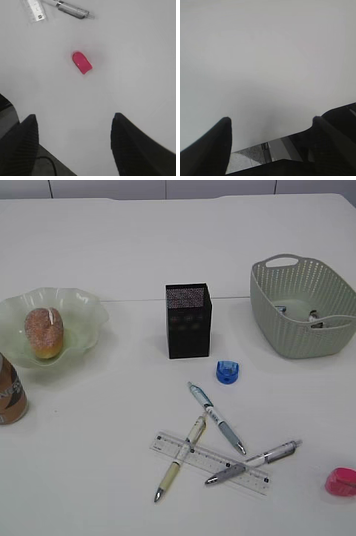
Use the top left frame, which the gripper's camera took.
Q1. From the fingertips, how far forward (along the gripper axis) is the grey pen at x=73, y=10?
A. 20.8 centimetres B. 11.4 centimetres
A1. A. 20.8 centimetres

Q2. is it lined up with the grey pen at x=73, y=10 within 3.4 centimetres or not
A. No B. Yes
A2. A. No

